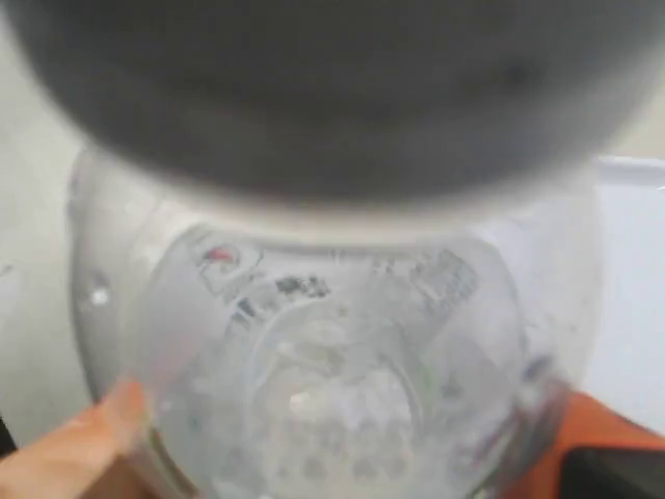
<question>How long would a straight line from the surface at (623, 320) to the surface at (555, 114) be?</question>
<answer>Estimated: 6.0 inches.</answer>
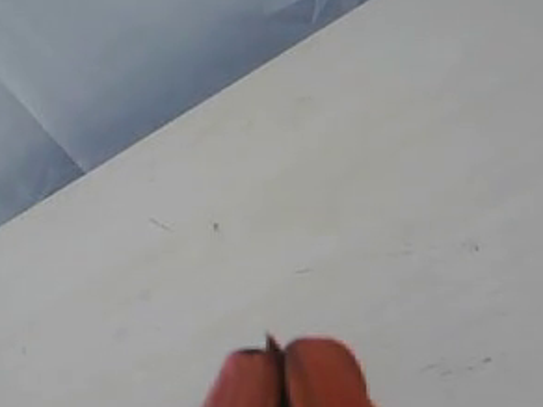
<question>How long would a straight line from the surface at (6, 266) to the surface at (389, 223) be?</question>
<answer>Estimated: 13.1 inches.</answer>
